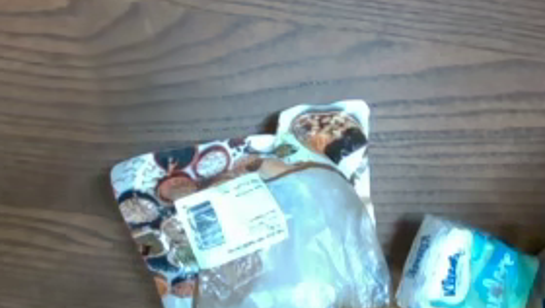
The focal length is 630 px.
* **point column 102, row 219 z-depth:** 351 mm
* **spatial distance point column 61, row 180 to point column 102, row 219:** 32 mm
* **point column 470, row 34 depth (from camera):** 395 mm
